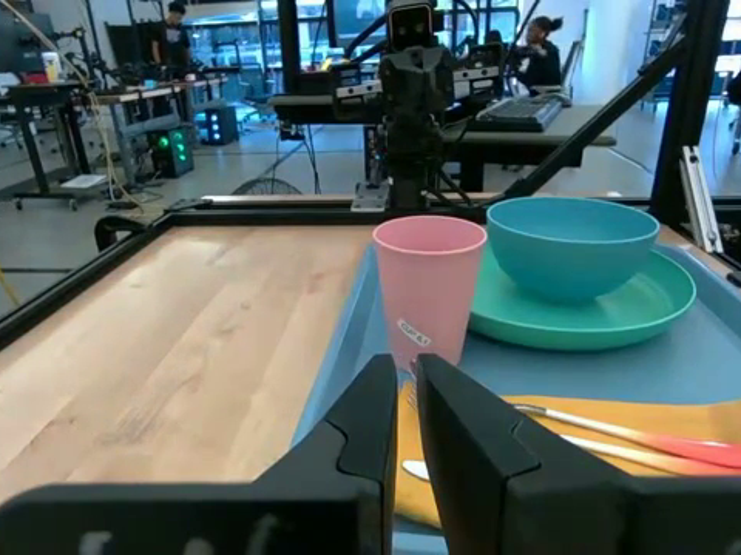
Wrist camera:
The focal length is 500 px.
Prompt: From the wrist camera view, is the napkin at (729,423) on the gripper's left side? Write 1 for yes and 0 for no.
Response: 0

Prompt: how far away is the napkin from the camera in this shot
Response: 311 mm

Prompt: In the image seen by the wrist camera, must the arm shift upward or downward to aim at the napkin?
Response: down

